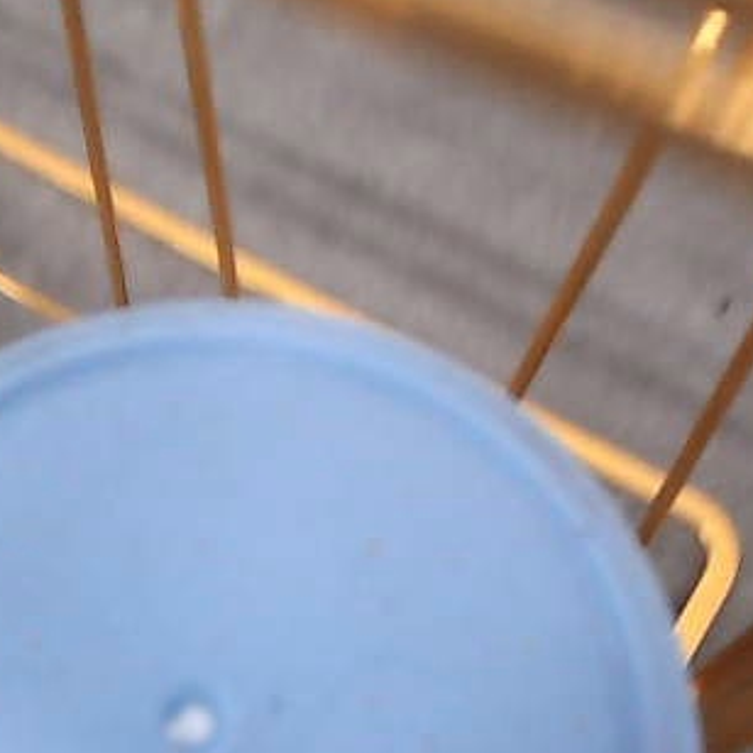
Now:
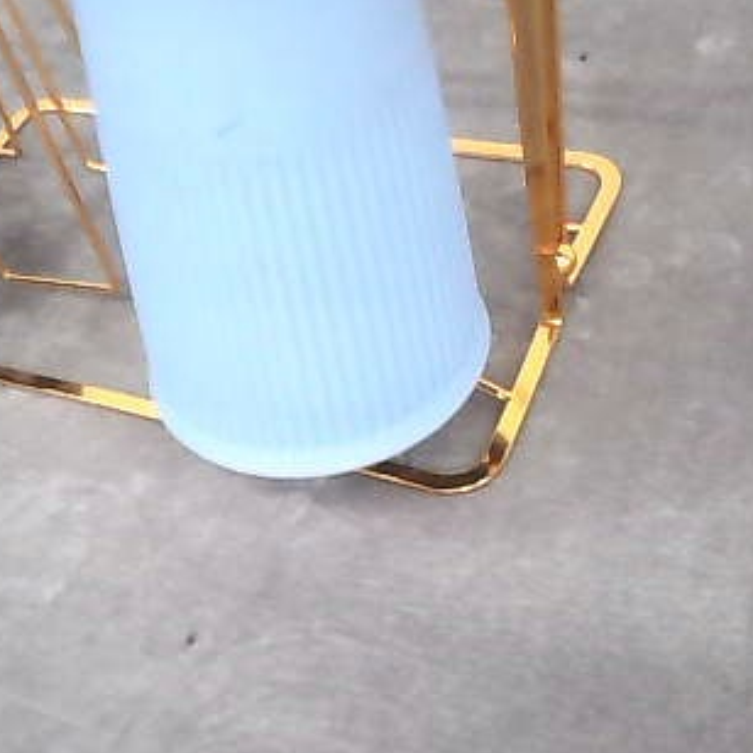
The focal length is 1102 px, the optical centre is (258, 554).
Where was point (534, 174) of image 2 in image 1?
out of view
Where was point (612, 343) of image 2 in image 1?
out of view
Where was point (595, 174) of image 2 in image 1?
[702, 542]
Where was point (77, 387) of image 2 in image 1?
out of view
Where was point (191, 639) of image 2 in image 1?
out of view
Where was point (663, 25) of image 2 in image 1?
out of view
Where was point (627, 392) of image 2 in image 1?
out of view
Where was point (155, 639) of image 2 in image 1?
out of view
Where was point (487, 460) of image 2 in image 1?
out of view
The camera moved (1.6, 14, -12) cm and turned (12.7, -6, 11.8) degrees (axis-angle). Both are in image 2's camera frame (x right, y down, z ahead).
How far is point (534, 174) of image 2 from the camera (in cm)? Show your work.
Same point in image 1: out of view, so can't triangulate
Estimated depth ~ 26.5 cm
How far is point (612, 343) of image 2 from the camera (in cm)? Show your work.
Same point in image 1: out of view, so can't triangulate
Estimated depth ~ 30.1 cm
